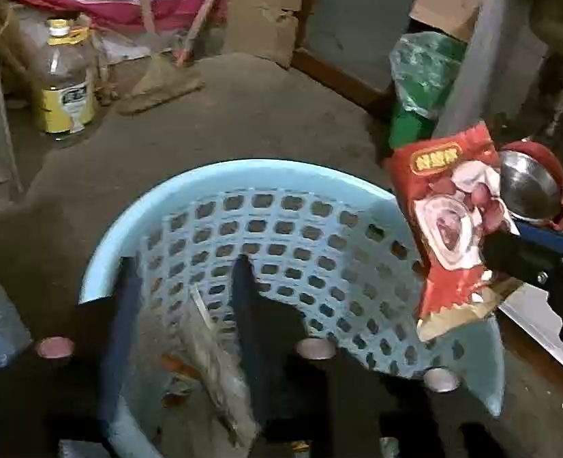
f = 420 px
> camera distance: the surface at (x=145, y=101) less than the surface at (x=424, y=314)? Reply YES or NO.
NO
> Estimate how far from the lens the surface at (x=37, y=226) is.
In this image, the depth of the surface at (x=37, y=226) is roughly 80.8 cm.
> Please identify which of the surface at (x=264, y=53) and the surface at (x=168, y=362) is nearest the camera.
Between the surface at (x=168, y=362) and the surface at (x=264, y=53), the nearer to the camera turns out to be the surface at (x=168, y=362).
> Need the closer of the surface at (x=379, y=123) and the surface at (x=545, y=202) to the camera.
Between the surface at (x=379, y=123) and the surface at (x=545, y=202), the one closer to the camera is the surface at (x=545, y=202).
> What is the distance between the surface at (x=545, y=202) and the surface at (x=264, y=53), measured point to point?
The estimated distance from the surface at (x=264, y=53) to the surface at (x=545, y=202) is 124.5 cm.
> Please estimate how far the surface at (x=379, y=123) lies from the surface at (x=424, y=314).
Measured in 3D, the distance from the surface at (x=379, y=123) to the surface at (x=424, y=314) is 140.0 cm.
